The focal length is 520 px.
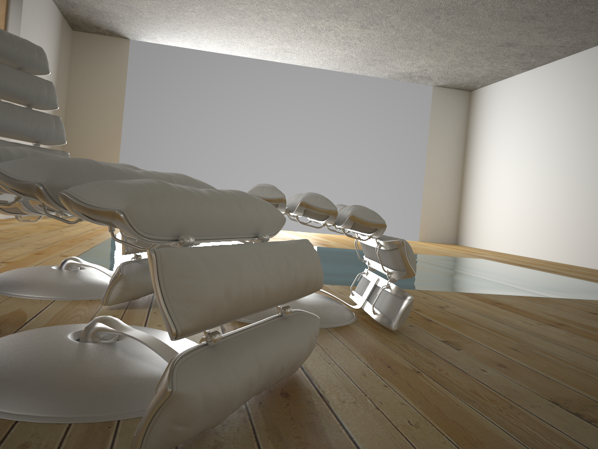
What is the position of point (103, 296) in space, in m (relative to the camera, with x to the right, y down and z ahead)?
(-0.60, 0.27, 1.60)

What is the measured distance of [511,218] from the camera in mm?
6963

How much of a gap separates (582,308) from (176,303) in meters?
2.48

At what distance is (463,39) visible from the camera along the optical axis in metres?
5.92

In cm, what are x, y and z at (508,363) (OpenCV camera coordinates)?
(57, 42, 141)

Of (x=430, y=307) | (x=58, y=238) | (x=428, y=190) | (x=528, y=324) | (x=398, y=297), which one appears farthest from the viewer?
(x=428, y=190)

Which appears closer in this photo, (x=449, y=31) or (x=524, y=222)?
(x=449, y=31)

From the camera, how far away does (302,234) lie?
23.0ft

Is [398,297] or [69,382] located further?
[398,297]

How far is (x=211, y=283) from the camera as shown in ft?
2.39

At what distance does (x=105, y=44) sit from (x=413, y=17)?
418 centimetres

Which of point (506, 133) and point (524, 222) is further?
point (506, 133)

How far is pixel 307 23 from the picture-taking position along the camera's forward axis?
231 inches

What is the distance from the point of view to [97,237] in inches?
156

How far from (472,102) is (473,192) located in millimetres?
1458

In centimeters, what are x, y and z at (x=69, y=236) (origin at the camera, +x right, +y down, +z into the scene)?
(-169, 20, 382)

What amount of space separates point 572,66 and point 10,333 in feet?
21.4

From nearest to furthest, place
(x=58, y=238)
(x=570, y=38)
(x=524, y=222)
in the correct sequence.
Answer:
(x=58, y=238), (x=570, y=38), (x=524, y=222)

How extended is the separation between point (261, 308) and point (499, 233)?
6881 millimetres

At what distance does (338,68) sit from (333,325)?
6.47m

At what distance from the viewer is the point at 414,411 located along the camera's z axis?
3.28 feet

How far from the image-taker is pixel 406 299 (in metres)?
1.63

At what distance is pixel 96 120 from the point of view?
278 inches
